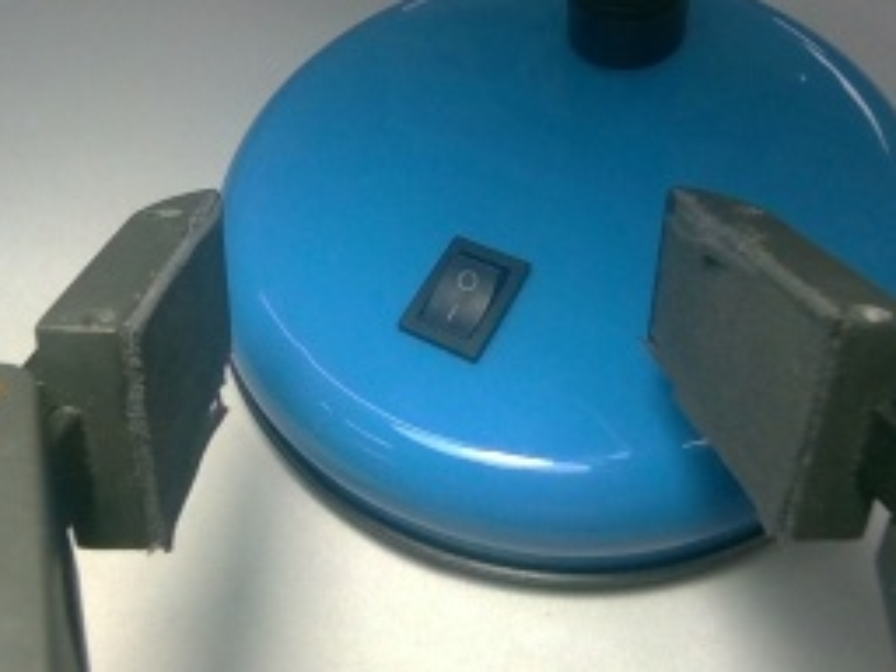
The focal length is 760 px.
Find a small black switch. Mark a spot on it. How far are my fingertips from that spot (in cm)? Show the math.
Where the fingertips would meet: at (446, 310), depth ≈ 11.2 cm
Small black switch: at (463, 299), depth ≈ 12.9 cm
Ahead = object depth − fingertip depth = 12.9 − 11.2 = 1.7 cm
Right of the fingertips ≈ 0.4 cm
Down from the fingertips ≈ -0.1 cm
Distance = √(ahead² + right² + down²) = √(1.7² + 0.4² + (-0.1)²) = 1.7 cm
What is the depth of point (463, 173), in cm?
14.6
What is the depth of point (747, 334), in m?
0.082
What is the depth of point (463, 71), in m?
0.161
